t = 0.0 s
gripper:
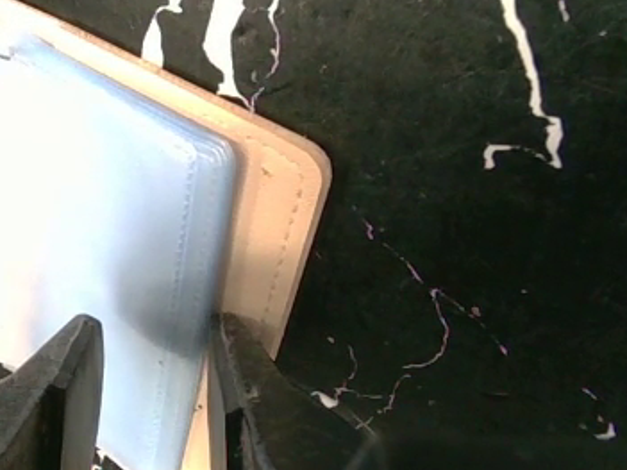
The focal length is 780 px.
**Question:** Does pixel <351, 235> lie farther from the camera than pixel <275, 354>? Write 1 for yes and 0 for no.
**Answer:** 0

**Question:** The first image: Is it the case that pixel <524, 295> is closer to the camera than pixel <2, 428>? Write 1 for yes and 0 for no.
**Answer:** 0

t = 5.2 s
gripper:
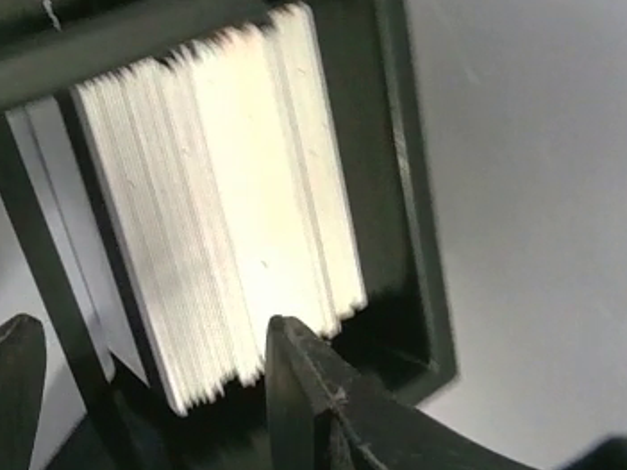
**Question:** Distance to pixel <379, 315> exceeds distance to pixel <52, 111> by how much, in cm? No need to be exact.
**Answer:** ~4 cm

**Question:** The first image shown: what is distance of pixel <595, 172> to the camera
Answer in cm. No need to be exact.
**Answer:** ~10 cm

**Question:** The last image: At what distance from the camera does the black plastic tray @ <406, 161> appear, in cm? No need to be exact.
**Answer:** ~19 cm

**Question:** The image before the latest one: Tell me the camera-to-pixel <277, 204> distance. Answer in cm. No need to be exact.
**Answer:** ~13 cm

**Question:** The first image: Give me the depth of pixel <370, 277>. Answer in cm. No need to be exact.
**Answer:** ~13 cm

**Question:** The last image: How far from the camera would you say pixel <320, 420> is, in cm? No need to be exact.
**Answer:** ~9 cm

